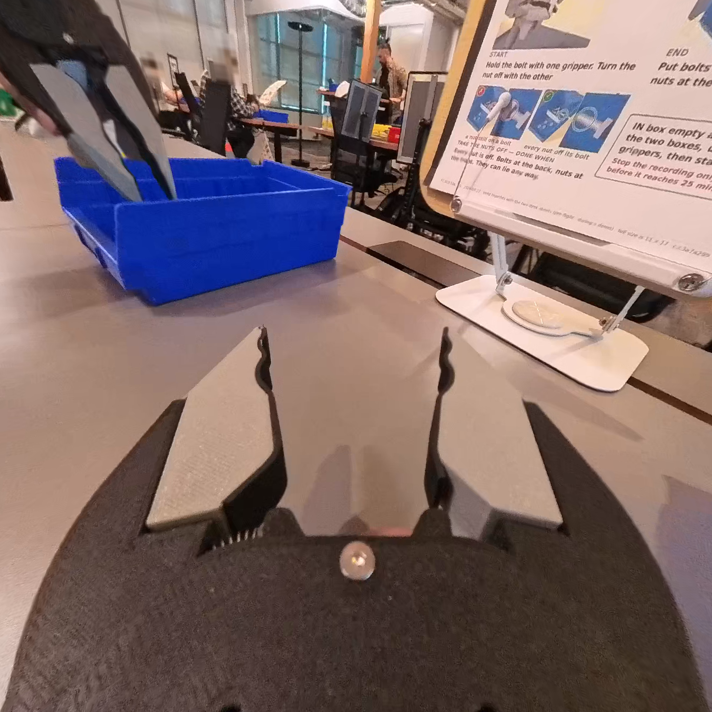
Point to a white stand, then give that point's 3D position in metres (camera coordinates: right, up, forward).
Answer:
[539,335], at (0.218, 0.024, 0.355)

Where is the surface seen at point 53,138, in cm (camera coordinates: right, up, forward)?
(-99.1, 71.4, 98.0)

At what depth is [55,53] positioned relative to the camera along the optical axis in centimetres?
22.0

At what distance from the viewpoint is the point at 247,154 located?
4017 millimetres

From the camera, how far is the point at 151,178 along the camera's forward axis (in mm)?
410

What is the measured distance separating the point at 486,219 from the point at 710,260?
155mm

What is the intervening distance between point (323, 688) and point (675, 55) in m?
0.356

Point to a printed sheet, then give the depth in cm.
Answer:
[577, 127], 23.6 cm

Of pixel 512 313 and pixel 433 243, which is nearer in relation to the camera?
pixel 512 313

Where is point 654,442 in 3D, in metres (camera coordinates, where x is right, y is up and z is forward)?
(0.247, -0.071, 0.247)

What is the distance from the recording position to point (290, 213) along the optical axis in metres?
0.362

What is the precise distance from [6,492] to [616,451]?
403mm

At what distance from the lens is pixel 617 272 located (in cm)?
22.7

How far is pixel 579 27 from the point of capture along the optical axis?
0.225 m

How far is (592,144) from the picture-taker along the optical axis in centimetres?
23.1

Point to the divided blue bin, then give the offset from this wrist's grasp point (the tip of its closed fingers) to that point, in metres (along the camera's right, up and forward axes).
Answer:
(216,246), offset (-0.150, 0.103, 0.169)

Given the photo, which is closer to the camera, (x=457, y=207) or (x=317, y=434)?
(x=317, y=434)

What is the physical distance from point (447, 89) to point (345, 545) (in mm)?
405

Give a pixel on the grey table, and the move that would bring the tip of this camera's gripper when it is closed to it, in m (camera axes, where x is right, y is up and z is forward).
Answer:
[346, 385], offset (-0.007, -0.040, 0.105)

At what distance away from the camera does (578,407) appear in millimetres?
270
